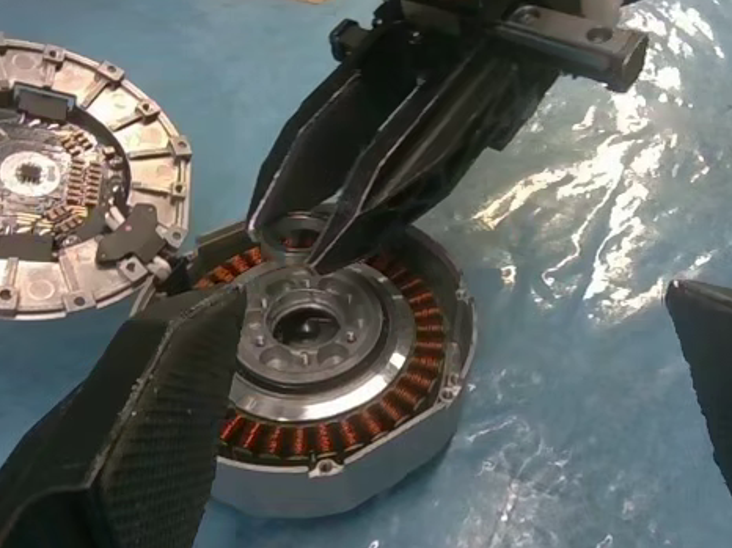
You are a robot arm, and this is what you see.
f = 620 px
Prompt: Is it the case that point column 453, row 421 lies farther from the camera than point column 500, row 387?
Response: No

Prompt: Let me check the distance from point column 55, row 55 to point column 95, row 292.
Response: ~8.1 centimetres

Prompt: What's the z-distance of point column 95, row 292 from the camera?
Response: ~16.8 centimetres

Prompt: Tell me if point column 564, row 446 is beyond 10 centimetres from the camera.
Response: Yes

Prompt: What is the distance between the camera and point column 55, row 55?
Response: ~19.2 centimetres

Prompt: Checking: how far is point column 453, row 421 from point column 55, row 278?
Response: ~11.3 centimetres

